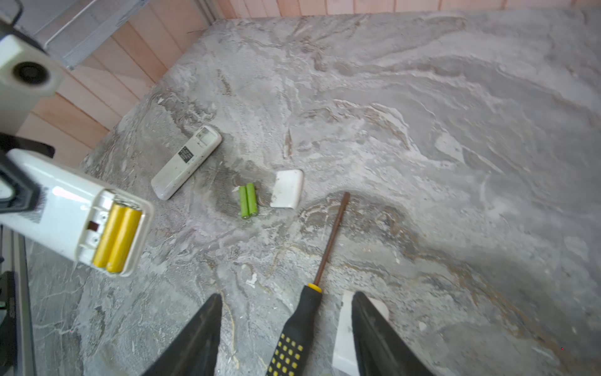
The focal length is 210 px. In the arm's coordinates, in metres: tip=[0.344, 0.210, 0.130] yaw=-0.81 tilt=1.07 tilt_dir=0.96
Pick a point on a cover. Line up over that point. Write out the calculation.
Cover: pixel (343, 338)
Going straight down, the gripper lands at: (328, 315)
Error right in the image ≈ 0.012 m
Error up in the image ≈ -0.015 m
Image right, in the arm's axes = (cos(yaw), sin(yaw)) = (cos(-0.81), sin(-0.81)) = (0.689, -0.724)
Image up, in the arm's axes = (-sin(yaw), cos(yaw)) = (0.724, 0.689)
Move = error right · image right + error up · image up = 0.012 · (0.689, -0.724) + (-0.015) · (0.724, 0.689) = (-0.003, -0.019) m
Goal = tip + move = (0.344, 0.210) + (-0.003, -0.019) = (0.341, 0.191) m
Length of the move = √((-0.003)² + (-0.019)²) = 0.019 m
Lined up already (within 0.02 m)? 0.019 < 0.02, so yes
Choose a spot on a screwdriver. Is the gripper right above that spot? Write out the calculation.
Screwdriver: pixel (299, 320)
Going straight down, the gripper lands at: (328, 315)
Error right in the image ≈ -0.023 m
Error up in the image ≈ -0.003 m
Image right, in the arm's axes = (cos(yaw), sin(yaw)) = (cos(-0.81), sin(-0.81)) = (0.689, -0.724)
Image up, in the arm's axes = (-sin(yaw), cos(yaw)) = (0.724, 0.689)
Move = error right · image right + error up · image up = -0.023 · (0.689, -0.724) + (-0.003) · (0.724, 0.689) = (-0.018, 0.015) m
Goal = tip + move = (0.344, 0.210) + (-0.018, 0.015) = (0.326, 0.225) m
Length of the move = √((-0.018)² + 0.015²) = 0.023 m
Lined up (within 0.02 m)? 0.023 ≥ 0.02, so no
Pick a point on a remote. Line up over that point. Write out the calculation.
Remote: pixel (65, 208)
Going straight down, the gripper lands at: (328, 315)
Error right in the image ≈ -0.155 m
Error up in the image ≈ 0.061 m
Image right, in the arm's axes = (cos(yaw), sin(yaw)) = (cos(-0.81), sin(-0.81)) = (0.689, -0.724)
Image up, in the arm's axes = (-sin(yaw), cos(yaw)) = (0.724, 0.689)
Move = error right · image right + error up · image up = -0.155 · (0.689, -0.724) + 0.061 · (0.724, 0.689) = (-0.063, 0.154) m
Goal = tip + move = (0.344, 0.210) + (-0.063, 0.154) = (0.281, 0.364) m
Length of the move = √((-0.063)² + 0.154²) = 0.166 m
Lined up already (within 0.02 m)? 0.166 ≥ 0.02, so no
